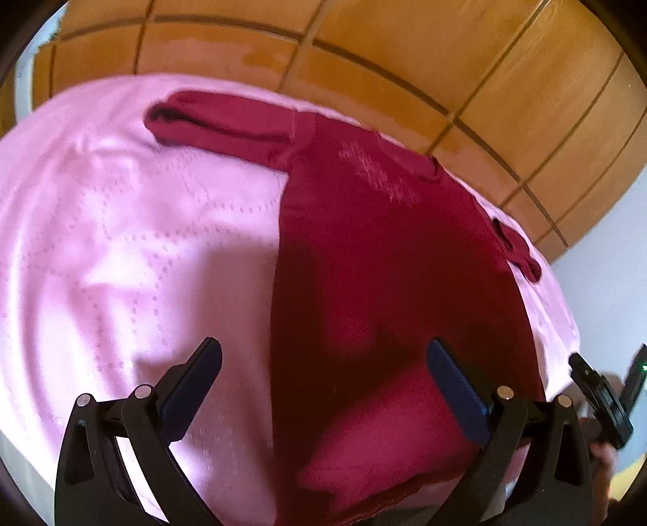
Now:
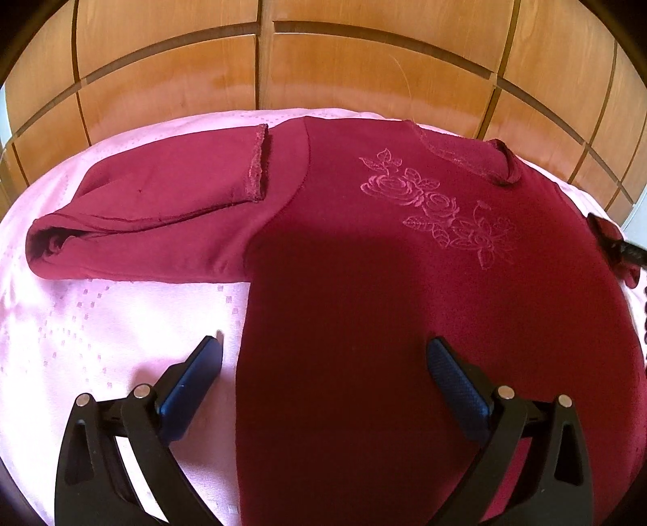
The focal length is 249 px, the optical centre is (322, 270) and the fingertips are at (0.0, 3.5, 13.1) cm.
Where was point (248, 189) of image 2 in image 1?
[289, 137]
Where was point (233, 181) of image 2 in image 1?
[283, 130]
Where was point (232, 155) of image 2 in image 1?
[281, 119]
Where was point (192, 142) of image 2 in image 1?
[257, 103]
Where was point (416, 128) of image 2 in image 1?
[378, 136]
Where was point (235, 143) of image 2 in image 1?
[282, 113]
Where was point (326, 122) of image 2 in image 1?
[327, 117]
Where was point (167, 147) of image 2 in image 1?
[240, 99]
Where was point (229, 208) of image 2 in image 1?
[278, 141]
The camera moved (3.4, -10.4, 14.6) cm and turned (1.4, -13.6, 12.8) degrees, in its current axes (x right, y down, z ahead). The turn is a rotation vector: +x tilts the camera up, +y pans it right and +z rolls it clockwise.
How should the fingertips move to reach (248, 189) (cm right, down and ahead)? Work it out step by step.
In image 1: (289, 137)
Lens distortion: too large to triangulate
Depth ≈ 13.9 cm
Right of the camera ≈ -4.4 cm
Down from the camera ≈ -4.8 cm
From the fingertips = (right, down, depth) - fingertips = (-4.4, -4.8, 13.9) - (0.0, 3.5, 13.1) = (-4.4, -8.3, 0.8) cm
Between the fingers? no
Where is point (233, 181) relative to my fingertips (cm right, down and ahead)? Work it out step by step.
In image 1: (283, 130)
Lens distortion: too large to triangulate
Depth ≈ 13.9 cm
Right of the camera ≈ -5.5 cm
Down from the camera ≈ -5.4 cm
From the fingertips = (right, down, depth) - fingertips = (-5.5, -5.4, 13.9) - (0.0, 3.5, 13.1) = (-5.5, -8.9, 0.8) cm
Between the fingers? no
